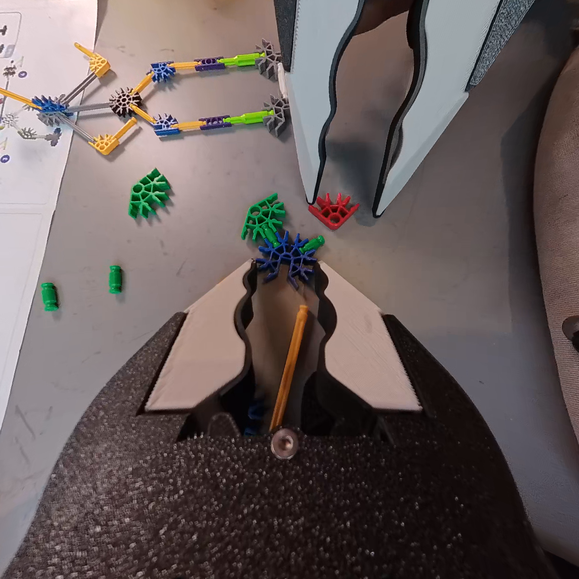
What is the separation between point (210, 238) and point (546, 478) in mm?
233

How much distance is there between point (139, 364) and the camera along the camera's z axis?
0.074 meters

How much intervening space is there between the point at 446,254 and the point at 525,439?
110 millimetres

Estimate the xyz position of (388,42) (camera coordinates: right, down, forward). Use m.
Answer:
(0.078, -0.196, 0.192)

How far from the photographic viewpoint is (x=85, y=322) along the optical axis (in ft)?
0.497

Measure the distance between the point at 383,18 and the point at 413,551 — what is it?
0.681 ft

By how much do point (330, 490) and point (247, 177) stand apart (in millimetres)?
175

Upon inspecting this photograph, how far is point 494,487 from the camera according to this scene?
1.93 inches

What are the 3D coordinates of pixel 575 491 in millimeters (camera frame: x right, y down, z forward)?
(149, 105, 126)

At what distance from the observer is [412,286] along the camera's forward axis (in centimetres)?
15.2

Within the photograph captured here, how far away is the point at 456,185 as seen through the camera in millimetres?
166

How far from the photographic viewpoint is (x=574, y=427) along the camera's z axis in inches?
4.71

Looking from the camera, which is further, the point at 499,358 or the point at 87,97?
the point at 87,97

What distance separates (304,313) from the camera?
0.471 ft

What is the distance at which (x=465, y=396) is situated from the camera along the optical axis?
66 mm

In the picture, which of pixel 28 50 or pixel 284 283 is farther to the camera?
pixel 28 50

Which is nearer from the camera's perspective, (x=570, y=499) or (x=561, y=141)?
(x=570, y=499)

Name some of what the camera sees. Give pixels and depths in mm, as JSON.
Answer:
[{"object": "yellow rod", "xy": [290, 363], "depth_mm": 139}, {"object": "red connector", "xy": [333, 213], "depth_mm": 158}, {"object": "flat blue snowflake connector", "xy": [286, 256], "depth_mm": 154}, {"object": "loose green fan connector", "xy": [148, 197], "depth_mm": 163}, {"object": "white instruction sheet", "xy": [28, 125], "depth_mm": 183}]
